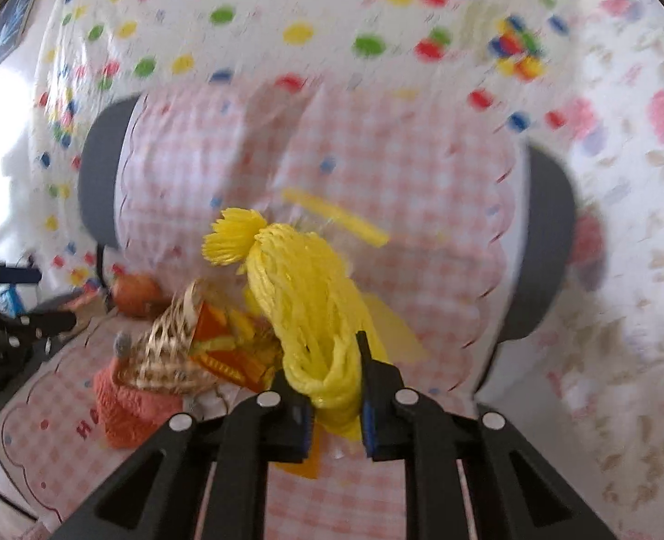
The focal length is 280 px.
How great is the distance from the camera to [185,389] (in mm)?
202

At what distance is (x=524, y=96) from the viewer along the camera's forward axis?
1.260 ft

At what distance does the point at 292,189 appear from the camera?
0.994ft

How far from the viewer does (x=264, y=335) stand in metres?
0.23

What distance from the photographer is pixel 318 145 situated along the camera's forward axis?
295mm

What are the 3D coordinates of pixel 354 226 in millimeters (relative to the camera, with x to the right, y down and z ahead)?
(24, -47, 308)

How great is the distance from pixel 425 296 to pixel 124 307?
438mm

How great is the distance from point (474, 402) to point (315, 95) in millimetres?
452

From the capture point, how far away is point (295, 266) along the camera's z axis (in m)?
0.12

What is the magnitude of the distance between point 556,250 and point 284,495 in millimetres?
408

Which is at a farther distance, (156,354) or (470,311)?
(470,311)

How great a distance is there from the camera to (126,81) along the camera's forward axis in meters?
0.36

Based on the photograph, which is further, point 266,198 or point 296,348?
point 266,198

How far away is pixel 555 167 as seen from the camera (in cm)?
26.8

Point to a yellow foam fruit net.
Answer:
[305, 297]

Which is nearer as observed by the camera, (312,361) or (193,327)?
(312,361)

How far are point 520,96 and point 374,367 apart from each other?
59.2 centimetres

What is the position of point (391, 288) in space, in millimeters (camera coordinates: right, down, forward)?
(69, 22, 327)
